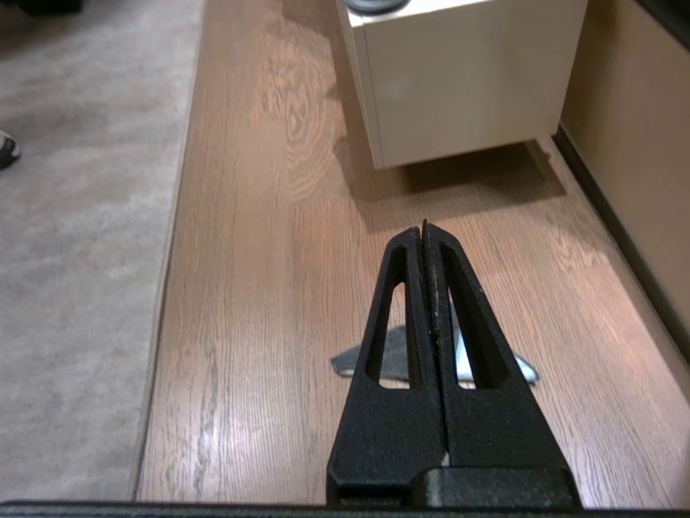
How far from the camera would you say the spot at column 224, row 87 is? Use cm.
Roughly 138 centimeters.
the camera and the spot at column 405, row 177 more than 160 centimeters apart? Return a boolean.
false
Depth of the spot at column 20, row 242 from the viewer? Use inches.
Its depth is about 44 inches.
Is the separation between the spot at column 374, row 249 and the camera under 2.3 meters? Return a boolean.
true
